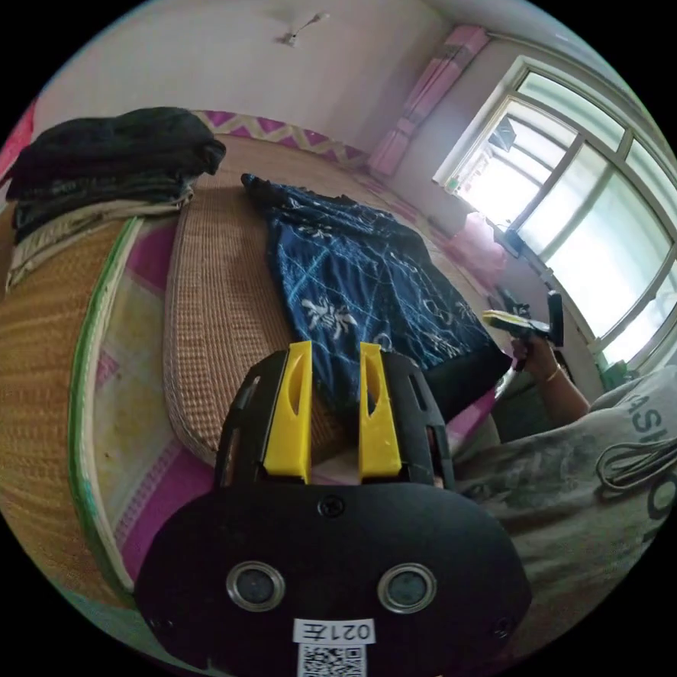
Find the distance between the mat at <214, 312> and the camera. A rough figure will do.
10 inches or so.
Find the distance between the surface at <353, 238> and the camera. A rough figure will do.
21 inches or so.
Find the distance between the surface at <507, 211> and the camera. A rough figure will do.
51 inches or so.
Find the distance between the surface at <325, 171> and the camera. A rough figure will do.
45 inches or so.
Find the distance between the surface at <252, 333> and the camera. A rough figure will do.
10 inches or so.
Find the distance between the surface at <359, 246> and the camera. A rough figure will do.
21 inches or so.
